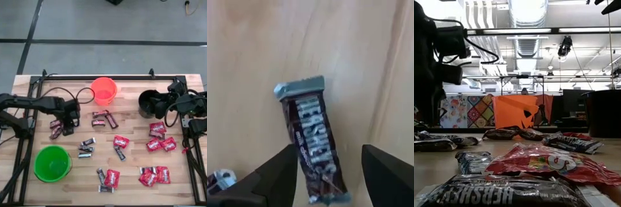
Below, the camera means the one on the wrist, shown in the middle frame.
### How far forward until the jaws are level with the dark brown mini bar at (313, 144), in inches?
0.8

